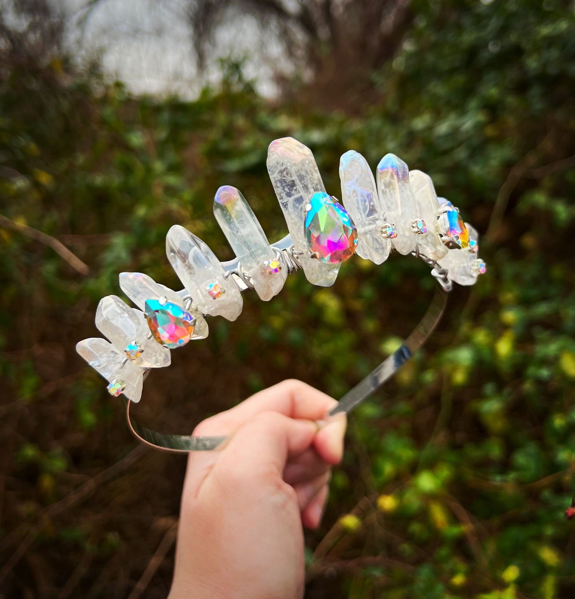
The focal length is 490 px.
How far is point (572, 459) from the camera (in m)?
0.227
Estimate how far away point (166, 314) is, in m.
0.161
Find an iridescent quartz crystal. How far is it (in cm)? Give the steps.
Position in the image: (296, 198)
Edge pixels: (284, 137), (319, 284)
Span in the image = sqrt((319 - 284)^2 + (284 - 137)^2) = 151 px
Physical span: about 5.1 cm
Depth = focal length * physical span / span in the image = 490 * 5.1 / 151 = 16.5 cm
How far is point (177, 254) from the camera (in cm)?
16.6
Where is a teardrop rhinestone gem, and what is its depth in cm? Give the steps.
Position in the image: (329, 229)
Edge pixels: (316, 192), (340, 262)
Span in the image = sqrt((340 - 316)^2 + (262 - 192)^2) = 74 px
Physical span: about 2.5 cm
Depth = focal length * physical span / span in the image = 490 * 2.5 / 74 = 16.6 cm
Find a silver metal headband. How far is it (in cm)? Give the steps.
Position in the image: (267, 266)
Edge pixels: (79, 353), (447, 200)
Span in the image = sqrt((447 - 79)^2 + (353 - 200)^2) = 399 px
Physical span: about 13.9 cm
Depth = focal length * physical span / span in the image = 490 * 13.9 / 399 = 17.1 cm
